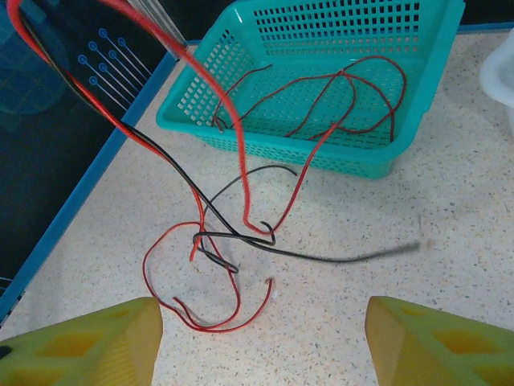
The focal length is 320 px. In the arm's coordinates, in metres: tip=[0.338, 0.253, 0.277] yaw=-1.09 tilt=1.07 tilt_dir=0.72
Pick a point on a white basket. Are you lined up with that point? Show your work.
White basket: at (496, 72)
Spot straight below the gripper: (374, 367)
Gap right in the image ≈ 0.157 m
Gap up in the image ≈ 0.210 m
Image right, in the arm's axes = (cos(yaw), sin(yaw)) = (cos(-1.09), sin(-1.09)) = (0.462, -0.887)
Image up, in the arm's axes = (-sin(yaw), cos(yaw)) = (0.887, 0.462)
Move = gap right · image right + gap up · image up = 0.157 · (0.462, -0.887) + 0.210 · (0.887, 0.462) = (0.259, -0.042) m
Goal = tip + move = (0.338, 0.253) + (0.259, -0.042) = (0.597, 0.211) m
Length of the move = √(0.259² + (-0.042)²) = 0.262 m
Lined up (within 0.02 m)? 0.262 ≥ 0.02, so no
